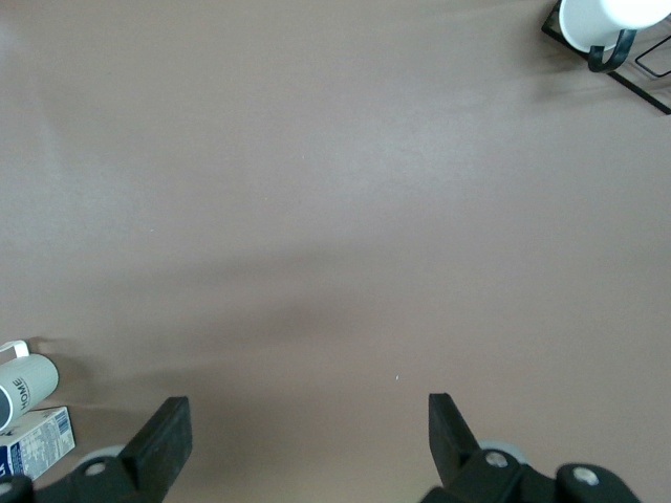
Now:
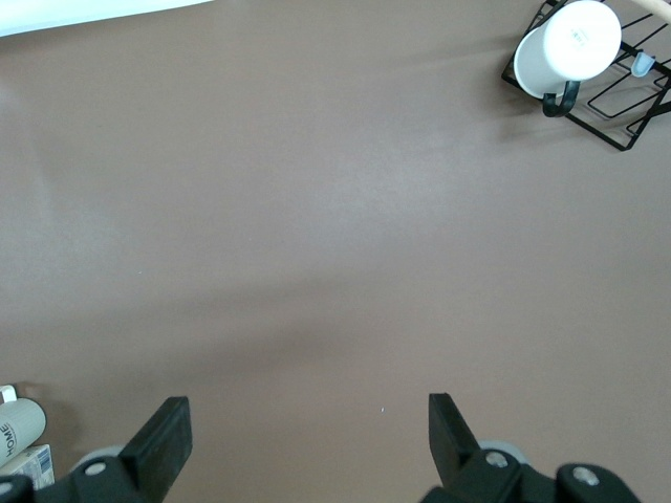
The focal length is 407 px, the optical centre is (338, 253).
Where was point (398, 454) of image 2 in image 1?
[411, 421]
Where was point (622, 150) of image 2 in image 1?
[667, 113]
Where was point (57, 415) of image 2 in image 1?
[69, 371]
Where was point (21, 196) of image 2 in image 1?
[27, 147]
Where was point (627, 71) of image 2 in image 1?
out of view
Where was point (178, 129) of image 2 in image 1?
[192, 79]
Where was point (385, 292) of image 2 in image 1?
[405, 258]
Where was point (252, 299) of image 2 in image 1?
[266, 261]
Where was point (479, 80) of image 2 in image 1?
[517, 32]
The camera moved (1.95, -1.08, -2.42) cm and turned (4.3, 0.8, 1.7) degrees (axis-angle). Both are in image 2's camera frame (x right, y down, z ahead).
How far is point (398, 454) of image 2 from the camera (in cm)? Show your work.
In image 1: (411, 421)
Lens distortion: small
Without the rotation = (411, 421) rotated by (-4.3, -0.8, -1.7) degrees = (413, 455)
Parallax in x = 413 − 398 = 15 px
Pixels from centre = 413 − 338 = 75 px
Depth = (focal length × move right − pixels from centre × move ahead) ÷ parallax = (407 × 1.95 − 75 × (-2.42)) ÷ 15 = (793.65 − (-181.5)) ÷ 15 = 975.15 ÷ 15 = 65.0 cm
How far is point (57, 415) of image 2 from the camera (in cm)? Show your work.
In image 1: (69, 371)
Lens distortion: small
Without the rotation = (69, 371) rotated by (-4.3, -0.8, -1.7) degrees = (58, 415)
Parallax in x = 58 − 57 = 1 px, too small to triangulate
Depth ≈ 64.5 cm
